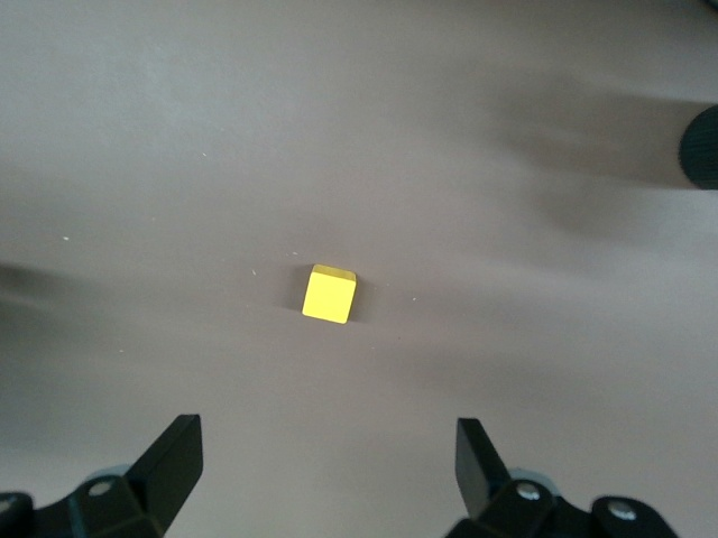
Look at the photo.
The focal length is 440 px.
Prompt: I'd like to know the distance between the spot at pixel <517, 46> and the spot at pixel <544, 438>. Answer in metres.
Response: 0.482 metres

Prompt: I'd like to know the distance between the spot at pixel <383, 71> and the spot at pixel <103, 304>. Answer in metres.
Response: 0.424 metres

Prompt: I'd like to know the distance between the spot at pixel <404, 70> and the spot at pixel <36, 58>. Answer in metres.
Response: 0.395 metres

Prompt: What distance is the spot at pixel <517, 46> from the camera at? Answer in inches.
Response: 18.5 inches

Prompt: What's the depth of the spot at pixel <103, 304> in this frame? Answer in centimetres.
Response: 51.8 centimetres

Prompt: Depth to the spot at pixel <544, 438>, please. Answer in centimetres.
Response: 56.8 centimetres

